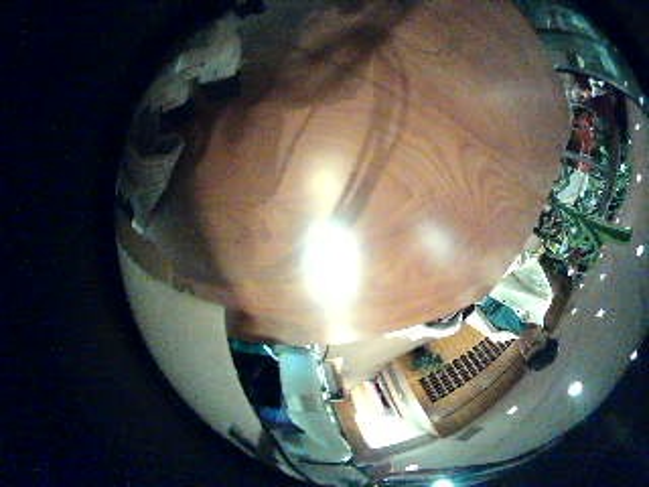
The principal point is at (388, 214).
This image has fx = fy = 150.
The spot at pixel <416, 327> lies at roughly 49.5cm from the camera.
The spot at pixel <376, 254> lies at roughly 13.0cm from the camera.
The spot at pixel <430, 307> lies at roughly 23.6cm from the camera.
The spot at pixel <307, 279> lies at roughly 11.5cm from the camera.
The spot at pixel <323, 238> lies at roughly 10.4cm from the camera.
